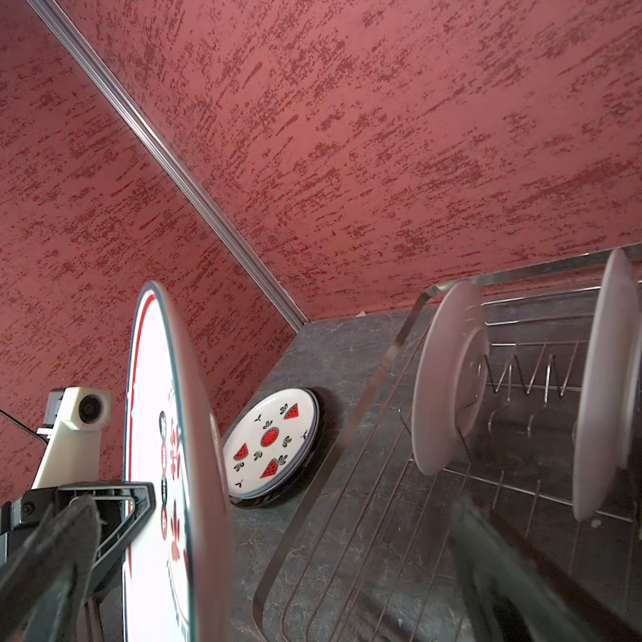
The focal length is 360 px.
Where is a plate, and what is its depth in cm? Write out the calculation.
Location: (452, 364)
Edges: (435, 472), (467, 280)
Span in pixels = sqrt((467 - 435)^2 + (472 - 280)^2) = 195 px
Physical span: about 17.0 cm
Distance = focal length * physical span / span in pixels = 360 * 17.0 / 195 = 31.4 cm
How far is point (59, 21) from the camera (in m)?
0.757
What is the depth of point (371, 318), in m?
0.757
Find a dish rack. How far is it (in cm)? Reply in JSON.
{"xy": [359, 578], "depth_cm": 38.4}
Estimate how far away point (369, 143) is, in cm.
52.8
